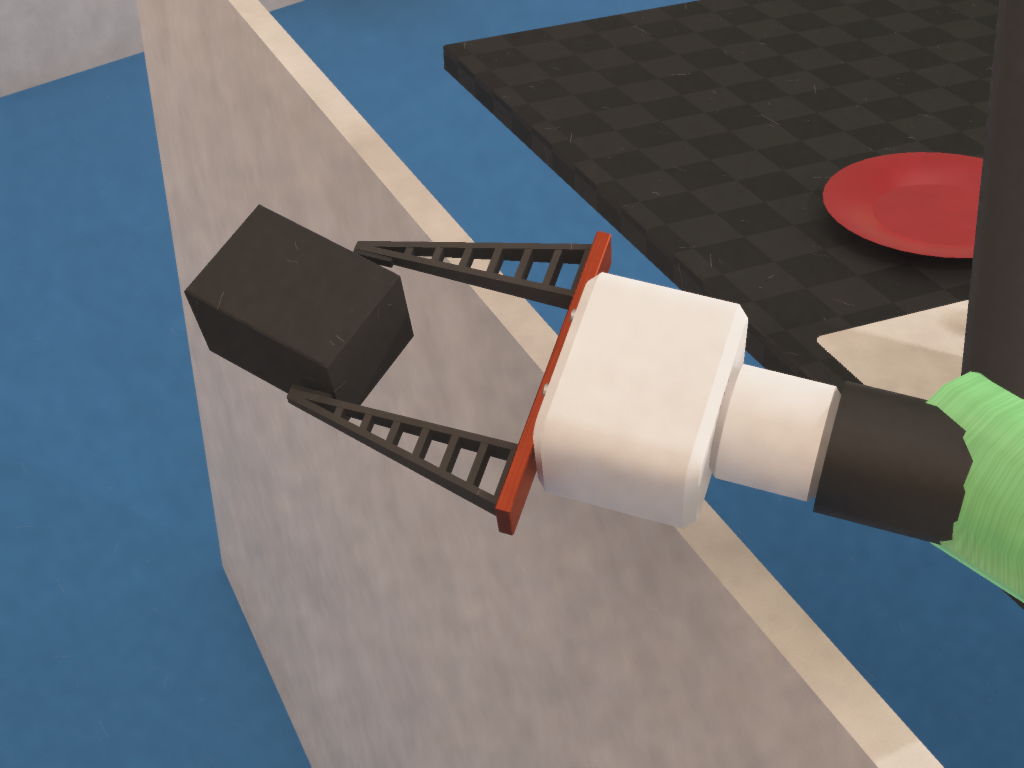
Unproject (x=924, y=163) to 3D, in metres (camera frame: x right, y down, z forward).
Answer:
(0.365, -0.195, 1.426)

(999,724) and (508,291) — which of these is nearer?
(508,291)

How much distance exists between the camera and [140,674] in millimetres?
1810

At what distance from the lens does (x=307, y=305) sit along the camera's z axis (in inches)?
24.32

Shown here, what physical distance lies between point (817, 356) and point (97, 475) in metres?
1.233

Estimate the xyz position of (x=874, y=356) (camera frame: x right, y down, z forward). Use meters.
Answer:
(0.266, -0.020, 1.180)

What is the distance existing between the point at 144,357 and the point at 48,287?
292mm

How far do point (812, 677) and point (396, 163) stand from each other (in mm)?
474

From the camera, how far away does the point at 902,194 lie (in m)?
1.393

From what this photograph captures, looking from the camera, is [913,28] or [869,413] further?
[913,28]

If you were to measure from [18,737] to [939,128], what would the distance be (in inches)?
44.90

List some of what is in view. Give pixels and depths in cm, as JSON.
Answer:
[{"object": "plate", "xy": [910, 201], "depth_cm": 138.2}]

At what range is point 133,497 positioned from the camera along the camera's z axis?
6.856 feet

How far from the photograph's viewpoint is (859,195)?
1382 millimetres

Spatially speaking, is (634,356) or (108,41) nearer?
(634,356)

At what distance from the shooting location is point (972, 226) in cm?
134.0

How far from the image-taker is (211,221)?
1.480m

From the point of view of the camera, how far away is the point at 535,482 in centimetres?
80.2
